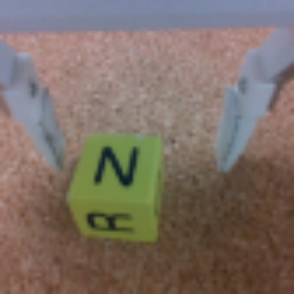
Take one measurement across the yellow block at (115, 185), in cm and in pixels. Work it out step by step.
True size ≈ 4.4 cm
Opposite edges: (111, 234), (121, 133)
Apparent size = √((121 - 111)² + (234 - 133)²) = 101 px
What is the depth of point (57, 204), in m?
0.182
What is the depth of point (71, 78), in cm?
24.5
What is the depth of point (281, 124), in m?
0.207
